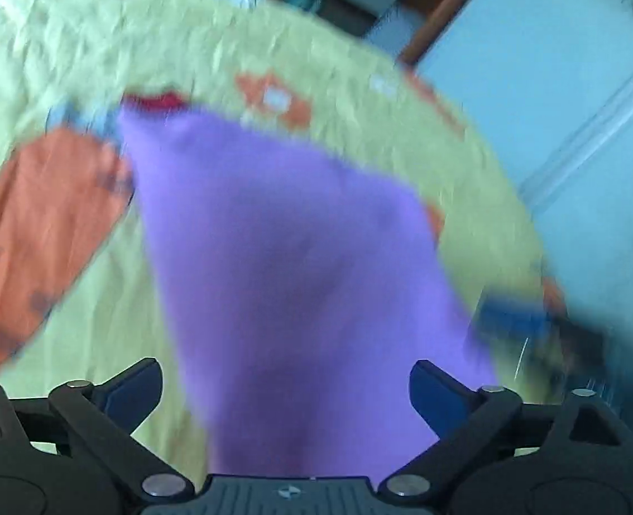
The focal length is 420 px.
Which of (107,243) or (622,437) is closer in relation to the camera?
(622,437)

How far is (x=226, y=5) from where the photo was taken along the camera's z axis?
52.9cm

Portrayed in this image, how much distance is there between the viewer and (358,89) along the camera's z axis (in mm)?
548

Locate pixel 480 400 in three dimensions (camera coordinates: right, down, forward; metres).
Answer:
(0.043, 0.036, 0.097)

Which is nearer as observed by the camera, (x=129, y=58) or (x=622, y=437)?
(x=622, y=437)

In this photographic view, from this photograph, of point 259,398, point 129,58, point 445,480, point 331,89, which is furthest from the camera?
point 331,89

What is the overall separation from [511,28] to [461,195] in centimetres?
100.1

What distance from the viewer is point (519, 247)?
0.52 metres

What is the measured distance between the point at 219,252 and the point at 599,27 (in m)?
1.19

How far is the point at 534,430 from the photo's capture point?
7.9 centimetres

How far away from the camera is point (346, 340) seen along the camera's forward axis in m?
0.25

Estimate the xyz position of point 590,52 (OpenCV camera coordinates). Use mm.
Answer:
(743, -547, 835)

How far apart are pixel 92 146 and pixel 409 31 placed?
1.75m

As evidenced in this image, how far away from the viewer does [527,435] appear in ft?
0.26

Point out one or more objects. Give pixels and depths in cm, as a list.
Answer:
- flat purple cloth garment [288,249]: 27.1 cm

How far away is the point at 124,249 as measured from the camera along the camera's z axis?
0.22 metres

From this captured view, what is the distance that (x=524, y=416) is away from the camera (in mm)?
81

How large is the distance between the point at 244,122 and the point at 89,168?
141mm
